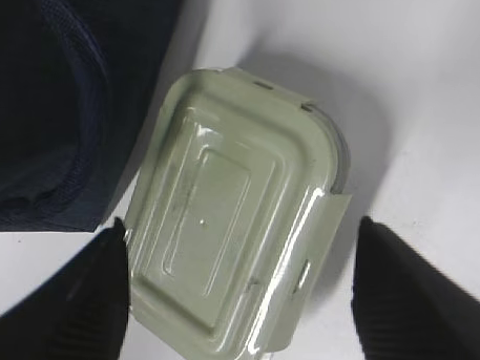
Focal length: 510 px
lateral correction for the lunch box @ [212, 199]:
left
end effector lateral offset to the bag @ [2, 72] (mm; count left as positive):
100
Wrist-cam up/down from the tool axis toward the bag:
up
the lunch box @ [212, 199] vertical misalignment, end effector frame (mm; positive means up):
-55
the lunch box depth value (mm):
254
